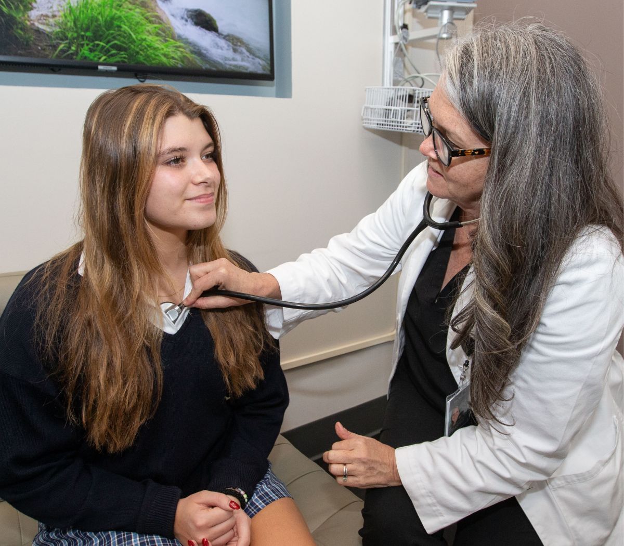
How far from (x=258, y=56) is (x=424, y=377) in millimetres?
1036

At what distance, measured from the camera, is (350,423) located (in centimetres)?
203

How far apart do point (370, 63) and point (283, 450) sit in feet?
4.26

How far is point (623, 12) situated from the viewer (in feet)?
4.17

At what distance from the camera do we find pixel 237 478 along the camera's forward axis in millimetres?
1003

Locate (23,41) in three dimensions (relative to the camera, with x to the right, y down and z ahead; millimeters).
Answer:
(-664, -533, 1139)

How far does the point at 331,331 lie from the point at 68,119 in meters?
1.09

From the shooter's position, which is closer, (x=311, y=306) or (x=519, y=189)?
(x=519, y=189)

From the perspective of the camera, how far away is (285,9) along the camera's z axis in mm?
1525

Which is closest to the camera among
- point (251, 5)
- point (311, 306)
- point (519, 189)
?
point (519, 189)

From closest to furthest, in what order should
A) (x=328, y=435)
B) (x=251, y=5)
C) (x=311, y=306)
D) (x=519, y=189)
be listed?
(x=519, y=189), (x=311, y=306), (x=251, y=5), (x=328, y=435)

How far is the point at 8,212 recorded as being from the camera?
3.93 ft

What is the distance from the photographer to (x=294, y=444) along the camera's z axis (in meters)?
1.86

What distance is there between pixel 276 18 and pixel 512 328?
1229 mm

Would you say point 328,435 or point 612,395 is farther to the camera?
point 328,435

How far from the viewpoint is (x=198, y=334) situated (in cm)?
101

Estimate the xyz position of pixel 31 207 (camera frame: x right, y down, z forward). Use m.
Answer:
(-0.70, -0.16, 1.23)

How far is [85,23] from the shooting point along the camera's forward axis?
1204mm

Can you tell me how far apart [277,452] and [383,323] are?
81 cm

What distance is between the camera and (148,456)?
3.21ft

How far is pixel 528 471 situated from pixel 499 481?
5 centimetres

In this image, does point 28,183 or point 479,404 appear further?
point 28,183

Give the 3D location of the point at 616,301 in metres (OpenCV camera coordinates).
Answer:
(0.50, 0.05, 0.82)
